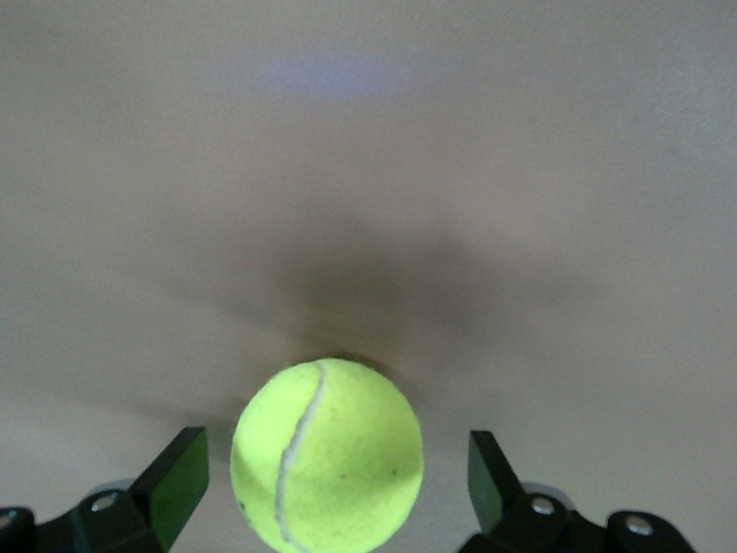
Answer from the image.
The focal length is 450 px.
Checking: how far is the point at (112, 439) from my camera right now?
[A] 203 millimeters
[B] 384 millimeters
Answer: A
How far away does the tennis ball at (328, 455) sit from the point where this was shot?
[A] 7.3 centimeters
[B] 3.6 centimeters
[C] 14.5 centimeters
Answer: C
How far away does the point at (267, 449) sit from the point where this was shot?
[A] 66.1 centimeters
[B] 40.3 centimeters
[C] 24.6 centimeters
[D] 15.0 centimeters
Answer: D
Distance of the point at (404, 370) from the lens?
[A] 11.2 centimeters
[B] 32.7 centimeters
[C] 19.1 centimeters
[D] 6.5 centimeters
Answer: C
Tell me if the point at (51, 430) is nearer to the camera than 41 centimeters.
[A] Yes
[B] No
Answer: A
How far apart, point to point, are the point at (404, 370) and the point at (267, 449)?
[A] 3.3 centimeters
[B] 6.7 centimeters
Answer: B
